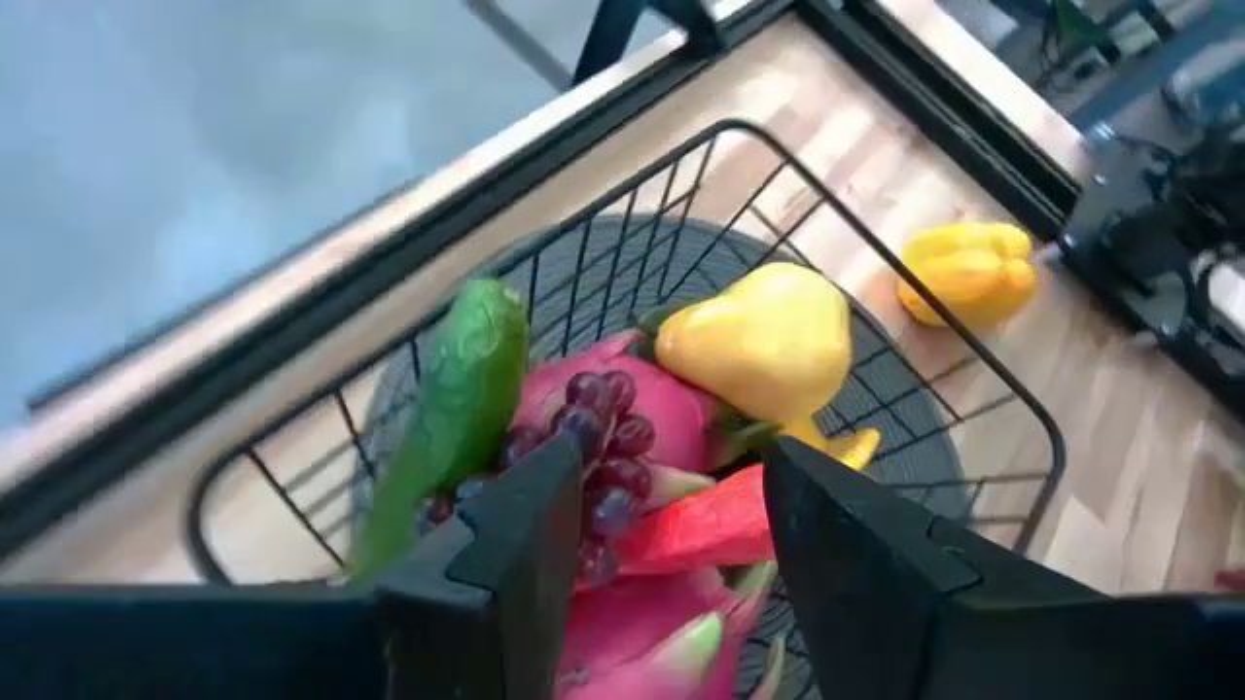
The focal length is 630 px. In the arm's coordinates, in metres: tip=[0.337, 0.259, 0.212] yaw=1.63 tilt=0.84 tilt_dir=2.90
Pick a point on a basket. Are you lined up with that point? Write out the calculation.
Basket: at (915, 417)
Going straight down, the gripper lands at: (504, 588)
Offset right in the picture ≈ 0.269 m
Offset up in the picture ≈ 0.117 m
Picture right, in the arm's axes = (cos(yaw), sin(yaw)) = (cos(1.63), sin(1.63)) = (-0.059, 0.998)
Picture up, in the arm's axes = (-sin(yaw), cos(yaw)) = (-0.998, -0.059)
Move = offset right * picture right + offset up * picture up = 0.269 * (-0.059, 0.998) + 0.117 * (-0.998, -0.059) = (-0.133, 0.262) m
Goal = tip + move = (0.337, 0.259) + (-0.133, 0.262) = (0.204, 0.521) m
Distance to move = sqrt((-0.133)^2 + 0.262^2) = 0.294 m
Lined up (within 0.02 m)? 0.294 >= 0.02, so no
